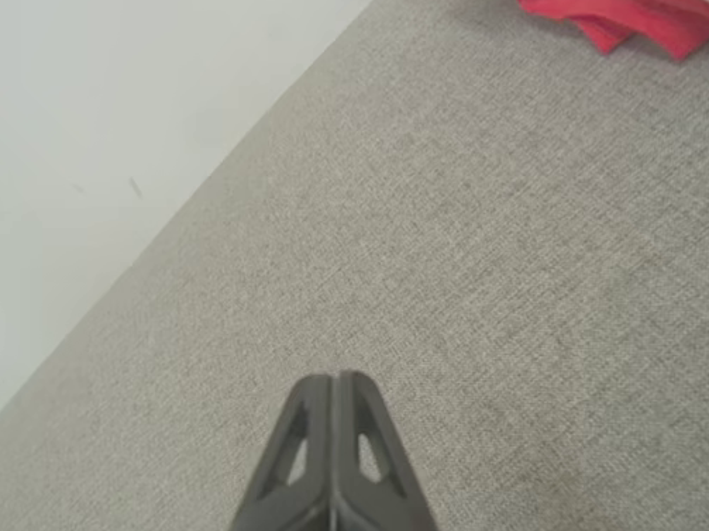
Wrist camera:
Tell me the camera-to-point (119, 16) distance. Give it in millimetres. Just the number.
584

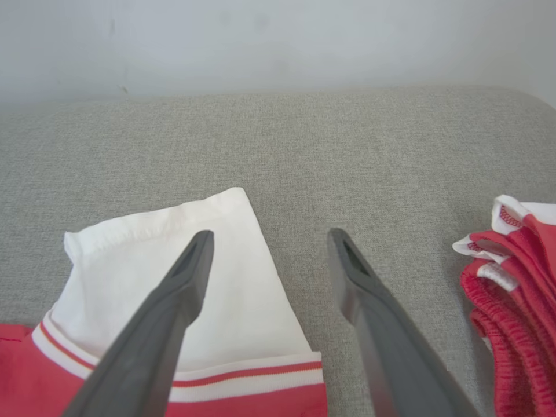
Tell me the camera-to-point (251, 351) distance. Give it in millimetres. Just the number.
156

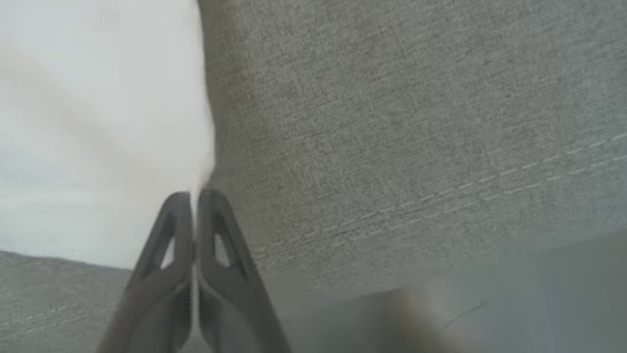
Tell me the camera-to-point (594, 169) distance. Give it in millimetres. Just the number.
166

